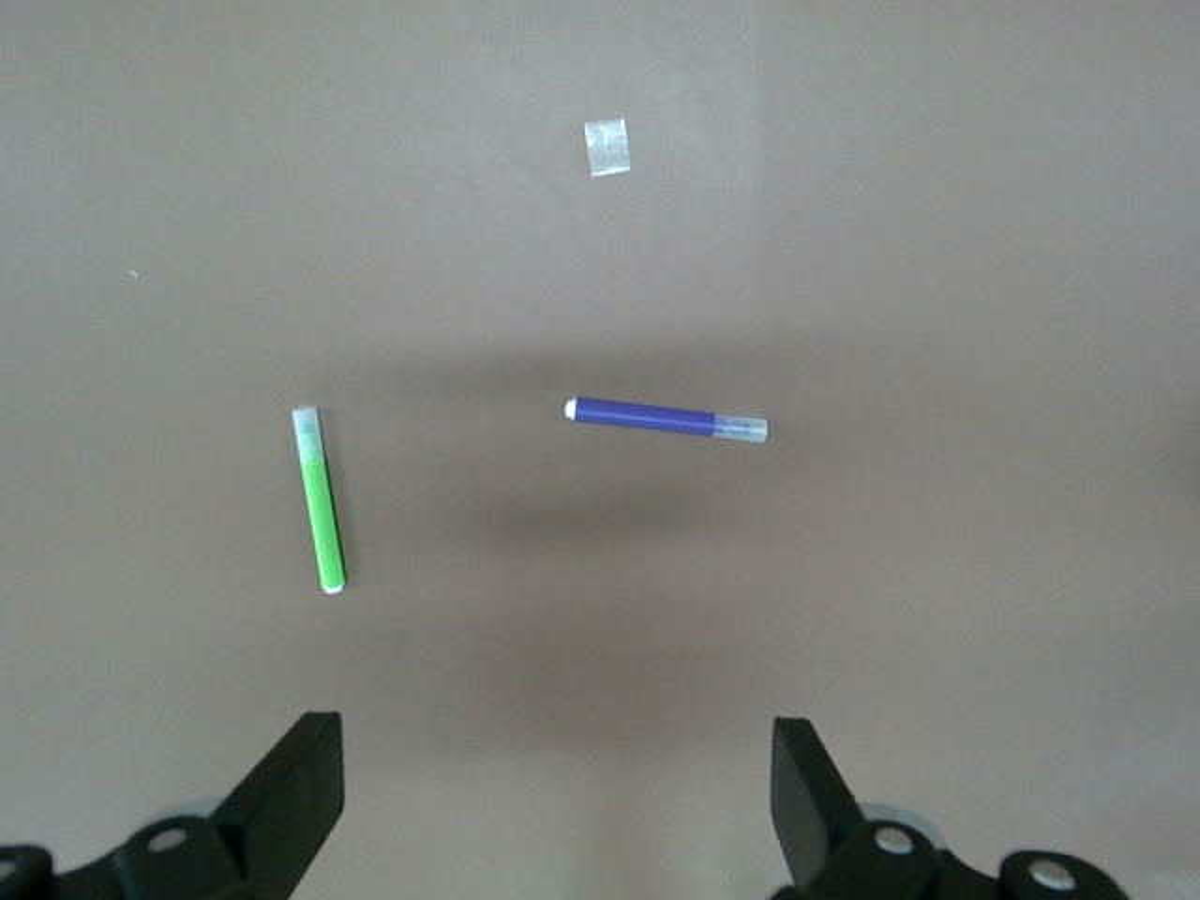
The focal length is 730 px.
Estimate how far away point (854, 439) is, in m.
0.486
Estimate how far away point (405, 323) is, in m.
0.460
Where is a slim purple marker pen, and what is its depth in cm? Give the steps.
Location: (589, 411)
Opposite edges: (565, 408), (768, 430)
Apparent size = sqrt((768 - 565)^2 + (430 - 408)^2) = 204 px
Actual size ≈ 13.5 cm
Distance = focal length * actual size / apparent size = 730 * 13.5 / 204 = 48.3 cm
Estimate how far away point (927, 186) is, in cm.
43.8
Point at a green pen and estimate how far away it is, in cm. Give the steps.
Location: (327, 544)
Opposite edges: (304, 407), (335, 594)
Apparent size = sqrt((335 - 304)^2 + (594 - 407)^2) = 190 px
Actual size ≈ 13.4 cm
Distance = focal length * actual size / apparent size = 730 * 13.4 / 190 = 51.5 cm
